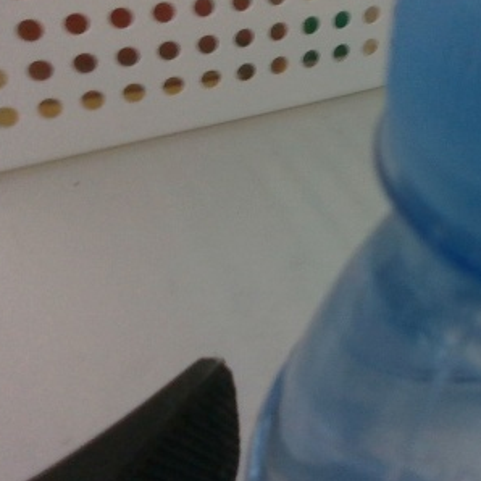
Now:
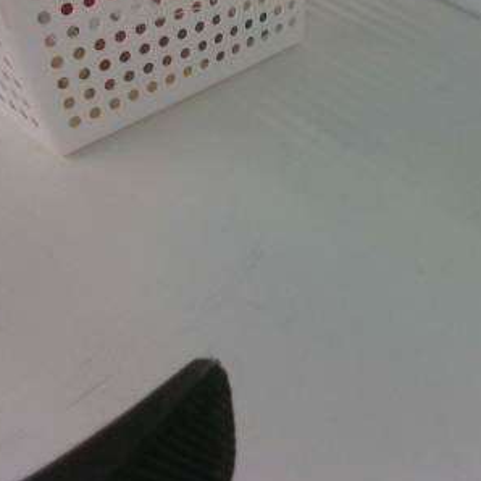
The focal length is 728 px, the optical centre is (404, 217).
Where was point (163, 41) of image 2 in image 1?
[126, 19]
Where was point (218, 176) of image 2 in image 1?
[131, 297]
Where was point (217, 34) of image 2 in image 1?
[241, 31]
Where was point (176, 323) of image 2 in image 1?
out of view
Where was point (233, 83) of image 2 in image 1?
[263, 123]
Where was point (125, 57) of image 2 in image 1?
[35, 32]
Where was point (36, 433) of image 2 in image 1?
out of view
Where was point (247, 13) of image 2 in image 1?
[308, 6]
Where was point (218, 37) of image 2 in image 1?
[244, 38]
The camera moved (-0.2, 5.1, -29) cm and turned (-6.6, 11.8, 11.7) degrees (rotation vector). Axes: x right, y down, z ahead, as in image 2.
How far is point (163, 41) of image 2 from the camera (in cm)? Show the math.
Match in image 1: (126, 19)
Lens distortion: small
Corrected for the turn = (126, 19) rotated by (6.6, -11.8, -11.7) degrees = (-129, -16)
Disparity in x = -129 - 163 = -292 px
Pixels from centre = -129 - 404 = -533 px
Depth = (focal length × move right - pixels from centre × move ahead) / disparity = (728 × (-0.2) - (-533) × (-29)) / (-292) = (-145.6 - 15457) / (-292) = -15602.6 / (-292) = 53.4 cm
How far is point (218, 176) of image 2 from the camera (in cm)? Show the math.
Match in image 1: (131, 297)
Lens distortion: small
Corrected for the turn = (131, 297) rotated by (6.6, -11.8, -11.7) degrees = (-36, 292)
Disparity in x = -36 - 218 = -254 px
Pixels from centre = -36 - 404 = -440 px
Depth = (focal length × move right - pixels from centre × move ahead) / disparity = (728 × (-0.2) - (-440) × (-29)) / (-254) = (-145.6 - 12760) / (-254) = -12905.6 / (-254) = 50.8 cm
